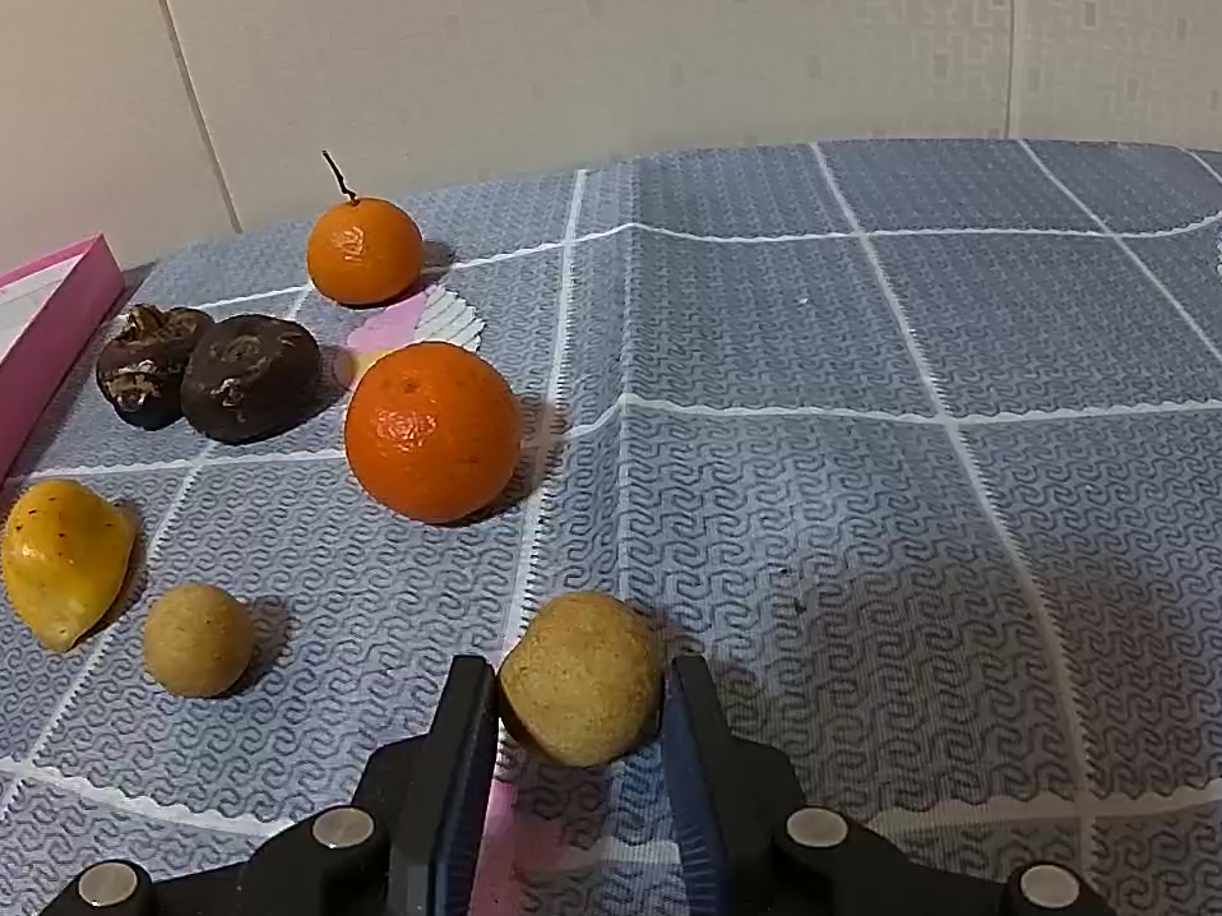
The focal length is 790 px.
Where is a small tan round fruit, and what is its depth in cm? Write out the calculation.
Position in the image: (582, 669)
Edge pixels: (537, 749), (633, 611)
Apparent size = √((633 − 537)² + (749 − 611)²) = 168 px
Real size ≈ 2.5 cm
Depth = focal length × real size ÷ apparent size = 790 × 2.5 ÷ 168 = 11.8 cm
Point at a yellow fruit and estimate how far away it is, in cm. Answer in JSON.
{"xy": [65, 547], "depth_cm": 16.0}
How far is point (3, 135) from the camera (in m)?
0.318
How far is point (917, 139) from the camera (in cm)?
31.5
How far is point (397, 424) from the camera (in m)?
0.159
